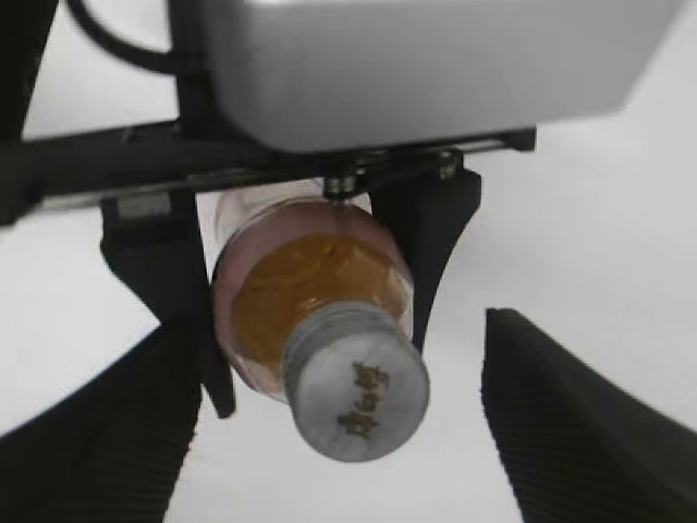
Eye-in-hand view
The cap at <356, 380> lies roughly 0.016 m from the fingertips.
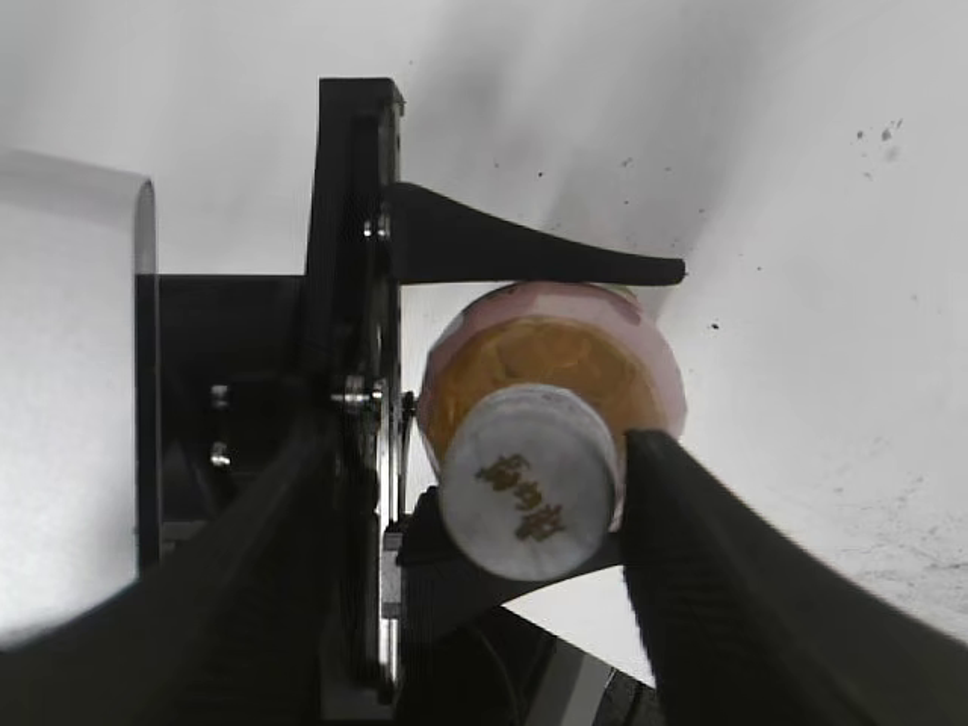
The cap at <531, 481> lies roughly 0.010 m from the fingertips.
